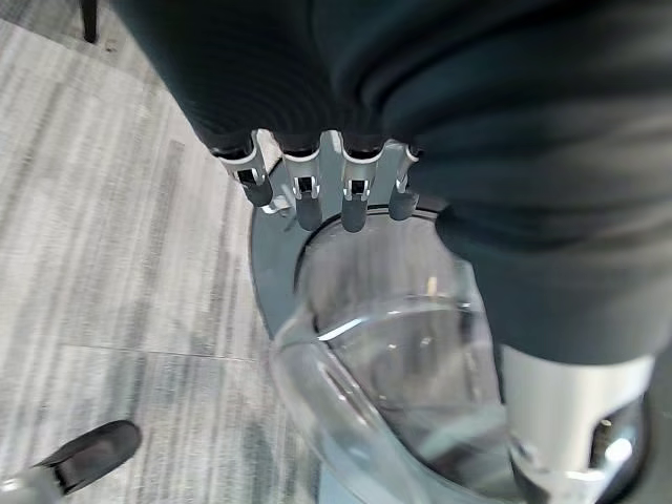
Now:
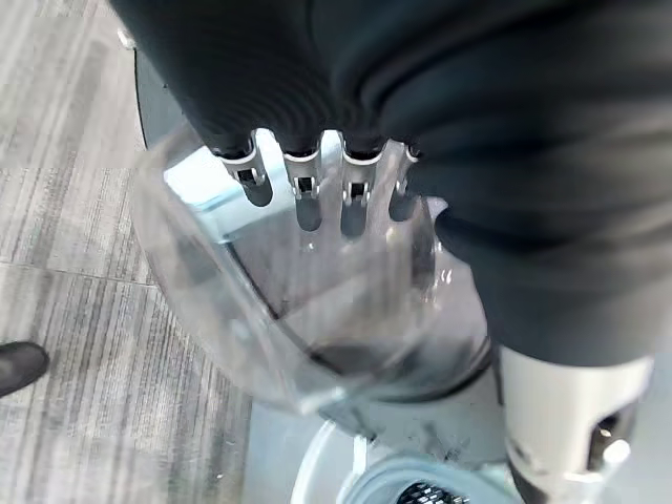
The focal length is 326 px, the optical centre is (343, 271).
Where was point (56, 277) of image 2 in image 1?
[149, 358]
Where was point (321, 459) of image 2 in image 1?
out of view
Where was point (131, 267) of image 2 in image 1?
[211, 342]
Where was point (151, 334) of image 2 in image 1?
[228, 405]
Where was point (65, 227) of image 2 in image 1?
[156, 311]
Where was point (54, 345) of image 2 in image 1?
[148, 423]
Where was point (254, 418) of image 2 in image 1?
[325, 487]
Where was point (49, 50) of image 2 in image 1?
[138, 153]
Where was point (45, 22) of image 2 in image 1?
[132, 128]
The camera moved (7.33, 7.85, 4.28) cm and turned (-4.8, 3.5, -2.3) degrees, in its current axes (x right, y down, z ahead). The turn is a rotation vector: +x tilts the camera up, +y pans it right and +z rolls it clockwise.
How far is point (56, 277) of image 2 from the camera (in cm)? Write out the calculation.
In image 1: (149, 358)
Lens distortion: small
Corrected for the turn = (149, 358) rotated by (4.8, -3.5, 2.3) degrees = (122, 324)
Shift in x = 122 - 56 = 66 px
Pixels from centre = 122 - 343 = -221 px
Depth = (focal length * move right - pixels from centre * move ahead) / shift = (326 * 7.33 - (-221) * 4.28) / 66 = (2389.58 - (-945.88)) / 66 = 3335.46 / 66 = 50.5 cm
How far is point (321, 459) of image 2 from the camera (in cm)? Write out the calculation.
In image 1: out of view, so can't triangulate
Depth by eye ~ 44.2 cm
